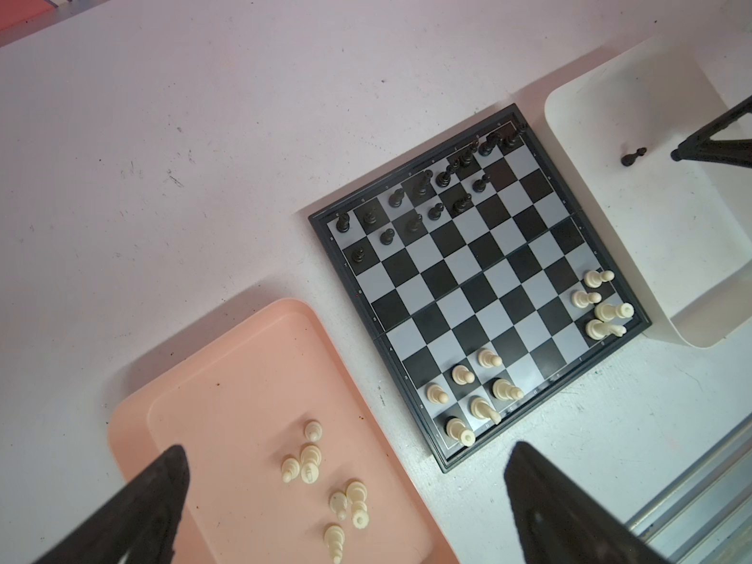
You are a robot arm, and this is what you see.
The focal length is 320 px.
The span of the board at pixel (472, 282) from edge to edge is 25 cm.
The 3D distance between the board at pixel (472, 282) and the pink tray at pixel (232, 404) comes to 25 cm.
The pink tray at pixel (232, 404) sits 29 cm from the camera.
